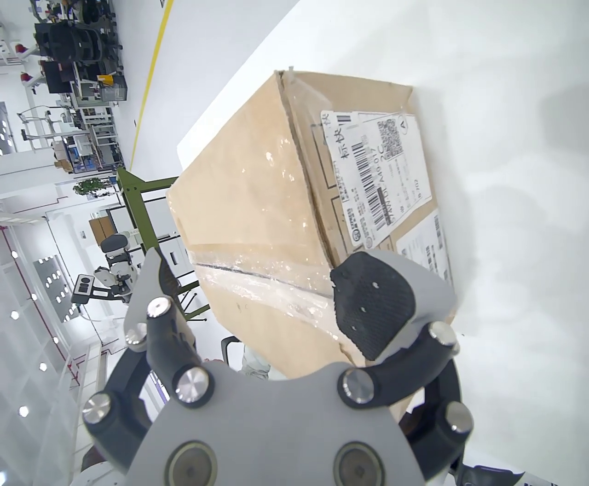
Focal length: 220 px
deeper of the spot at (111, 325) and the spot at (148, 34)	spot at (111, 325)
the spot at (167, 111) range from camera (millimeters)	2159
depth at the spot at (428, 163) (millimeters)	200
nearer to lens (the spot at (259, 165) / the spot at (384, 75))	spot at (259, 165)
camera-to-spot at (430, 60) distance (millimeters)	167
